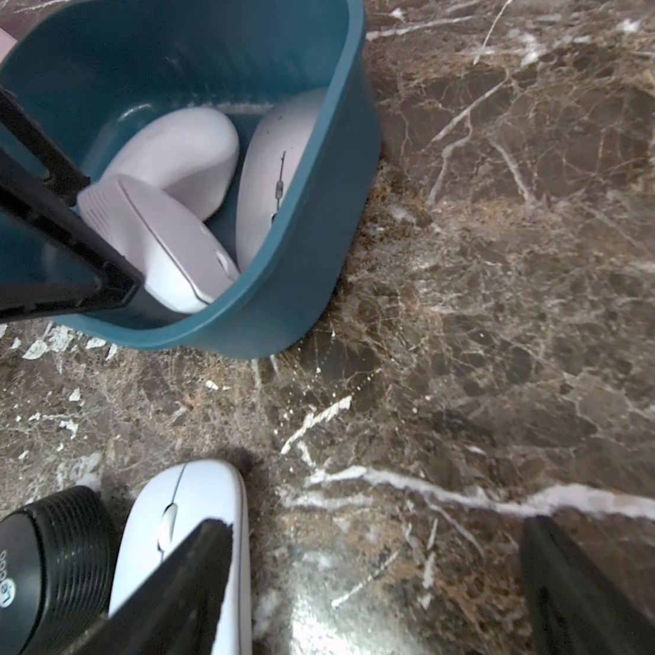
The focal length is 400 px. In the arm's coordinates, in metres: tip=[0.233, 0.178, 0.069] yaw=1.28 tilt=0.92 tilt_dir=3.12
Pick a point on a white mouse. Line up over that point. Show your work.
White mouse: at (182, 151)
Spot straight below the gripper: (422, 528)
Gap right in the image ≈ -0.120 m
Gap up in the image ≈ 0.175 m
Image right, in the arm's axes = (cos(yaw), sin(yaw)) = (cos(1.28), sin(1.28)) = (0.287, 0.958)
Image up, in the arm's axes = (-sin(yaw), cos(yaw)) = (-0.958, 0.287)
Move = gap right × image right + gap up × image up = -0.120 × (0.287, 0.958) + 0.175 × (-0.958, 0.287) = (-0.202, -0.065) m
New position = tip + move = (0.233, 0.178) + (-0.202, -0.065) = (0.031, 0.113) m
Length of the move = √((-0.202)² + (-0.065)²) = 0.212 m
Lined up before the move (within 0.02 m)? 0.212 ≥ 0.02, so no
